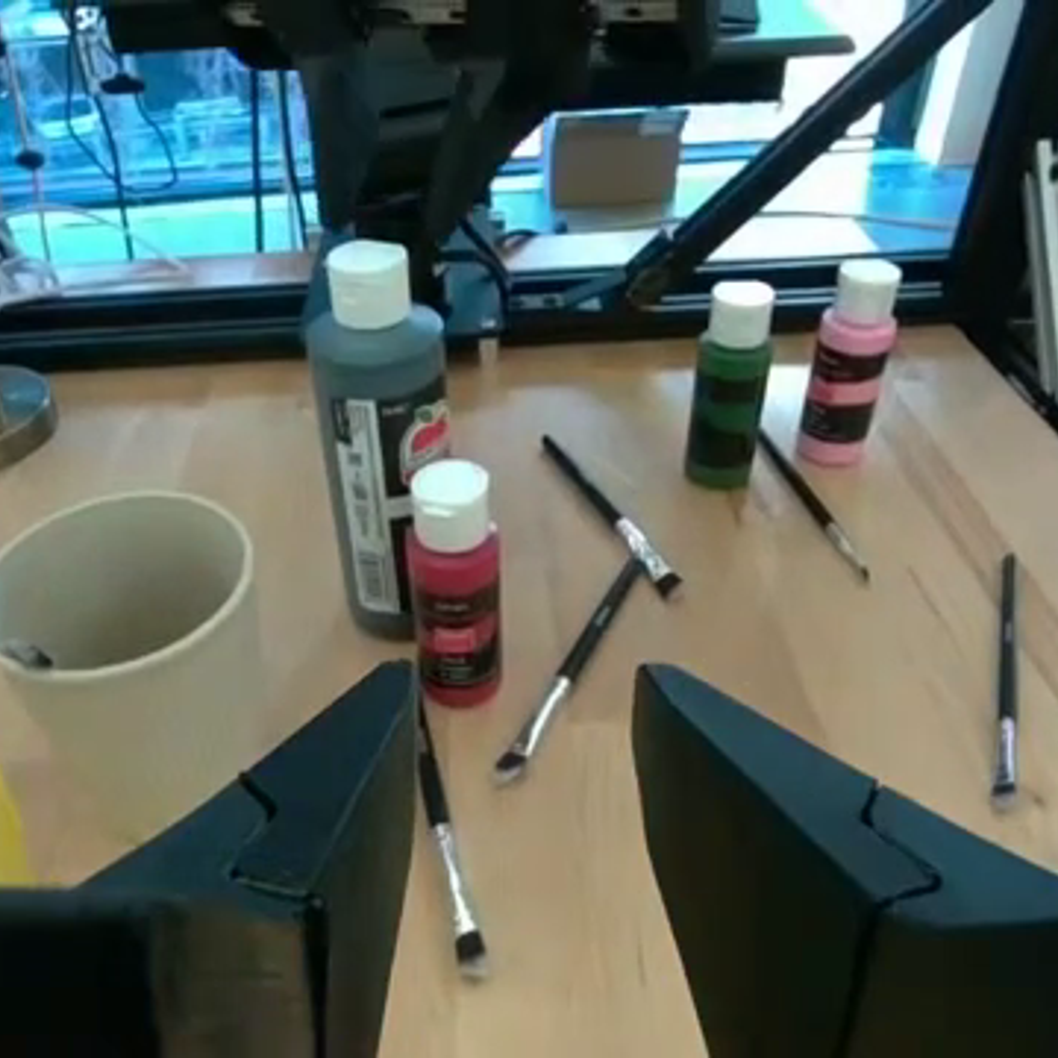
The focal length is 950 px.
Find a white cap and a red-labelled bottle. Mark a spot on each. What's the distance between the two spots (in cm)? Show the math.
White cap: at (456, 483), depth ≈ 32.6 cm
Red-labelled bottle: at (456, 553), depth ≈ 33.0 cm
Gap in the image plane ≈ 2.4 cm
Depth gap = 33.0 − 32.6 = 0.4 cm
Straight-line distance = √(gap in the image plane² + depth gap²) = √(2.4² + 0.4²) = 2.4 cm
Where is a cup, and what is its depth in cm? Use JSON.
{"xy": [116, 589], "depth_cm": 32.3}
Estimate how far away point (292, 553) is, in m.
0.46
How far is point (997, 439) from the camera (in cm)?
50.3
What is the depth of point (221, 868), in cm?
6.1
